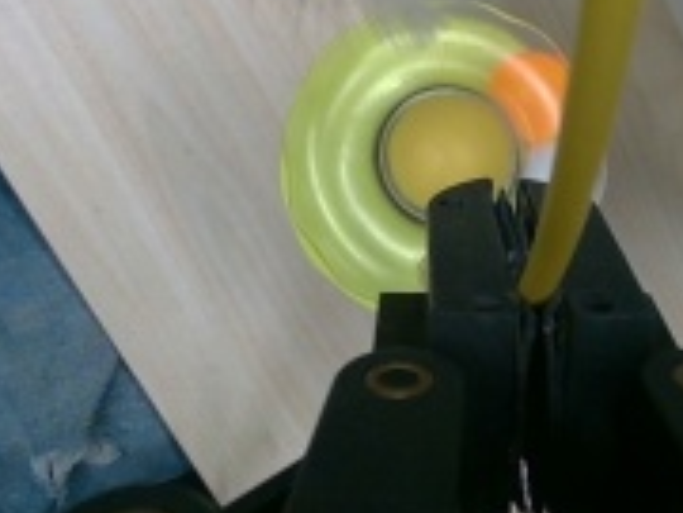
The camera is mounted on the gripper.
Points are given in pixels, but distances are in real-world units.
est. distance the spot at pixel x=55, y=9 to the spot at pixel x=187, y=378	16 centimetres
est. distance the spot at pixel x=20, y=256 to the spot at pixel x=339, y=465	36 centimetres
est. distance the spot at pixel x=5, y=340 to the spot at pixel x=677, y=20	32 centimetres
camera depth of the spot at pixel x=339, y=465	6 centimetres
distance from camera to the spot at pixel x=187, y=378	36 centimetres
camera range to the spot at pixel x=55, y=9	33 centimetres
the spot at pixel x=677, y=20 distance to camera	31 centimetres
